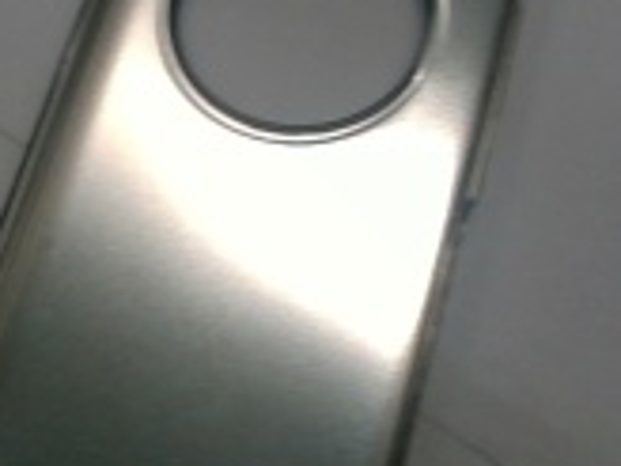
**What is the distance between the point at (395, 339) and the case located at (236, 342), measured point to point, in inches?**
1.1

**What is the distance between the point at (251, 119) and the point at (581, 350), measured point to point, in inches?**
2.9

**What is the distance between the point at (28, 225) and the point at (149, 123), measured point to point, in inches?**
1.2

**What is the distance between the point at (266, 198) and the point at (13, 286), measured point to point, in inches?**
2.0

**How far off is the case located at (236, 342) from whoever took this picture, in inches?**
5.8

**What is the depth value of the point at (13, 286), in inches?**
6.0

